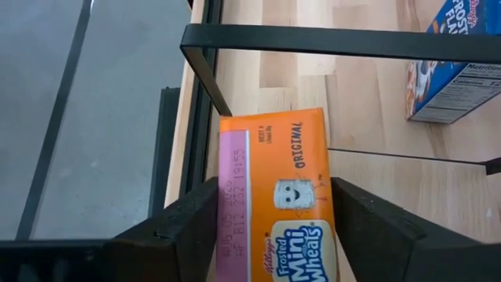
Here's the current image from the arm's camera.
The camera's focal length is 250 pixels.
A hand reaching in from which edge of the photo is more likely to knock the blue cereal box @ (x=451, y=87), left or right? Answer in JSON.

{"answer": "right"}

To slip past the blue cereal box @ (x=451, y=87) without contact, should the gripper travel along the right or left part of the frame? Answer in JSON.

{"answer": "left"}

